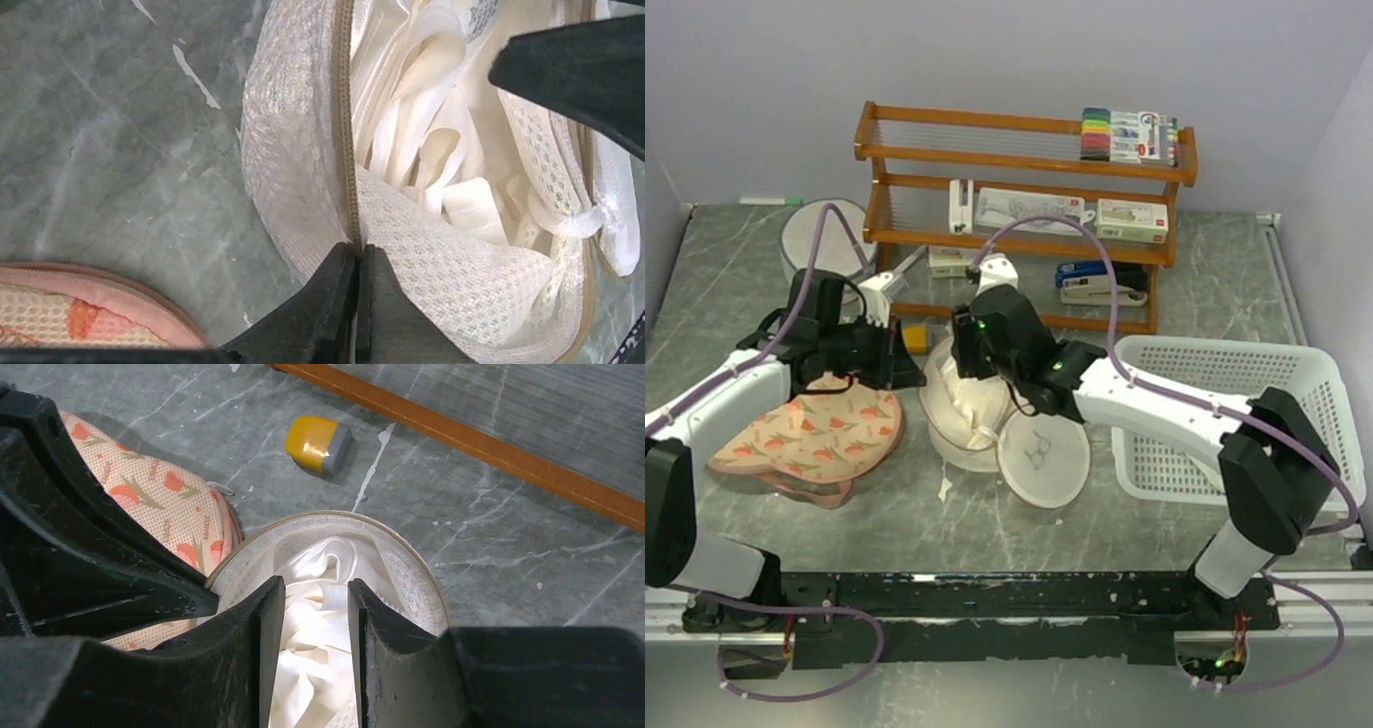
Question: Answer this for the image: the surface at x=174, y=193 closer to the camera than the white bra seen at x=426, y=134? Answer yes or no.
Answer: no

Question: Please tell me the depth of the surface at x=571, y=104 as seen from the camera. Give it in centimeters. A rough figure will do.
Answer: 12 centimetres

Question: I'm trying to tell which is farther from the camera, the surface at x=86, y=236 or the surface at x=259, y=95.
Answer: the surface at x=86, y=236

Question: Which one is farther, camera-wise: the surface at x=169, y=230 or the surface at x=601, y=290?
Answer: the surface at x=601, y=290

